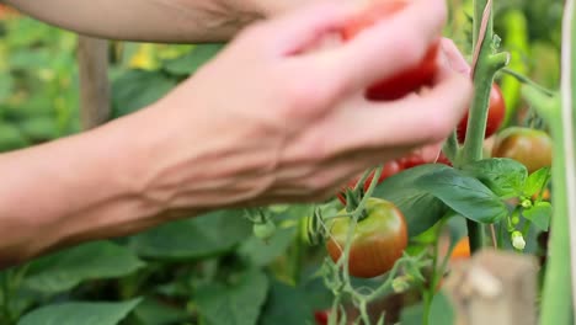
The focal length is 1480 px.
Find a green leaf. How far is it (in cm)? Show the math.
Pixel: (80, 266)
Edge pixels: (25, 278), (134, 255)
Apparent size = √((134 − 25)² + (278 − 255)²) = 111 px
Physical size ≈ 10.8 cm
Depth = focal length × physical size ÷ apparent size = 1480 × 10.8 ÷ 111 = 144.0 cm
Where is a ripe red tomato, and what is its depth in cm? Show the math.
Pixel: (371, 239)
Edge pixels: (334, 261), (403, 217)
Apparent size = √((403 − 334)² + (261 − 217)²) = 82 px
Physical size ≈ 6.0 cm
Depth = focal length × physical size ÷ apparent size = 1480 × 6.0 ÷ 82 = 108.3 cm
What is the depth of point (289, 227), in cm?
149.1
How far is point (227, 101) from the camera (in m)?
0.871
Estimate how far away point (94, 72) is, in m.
1.497
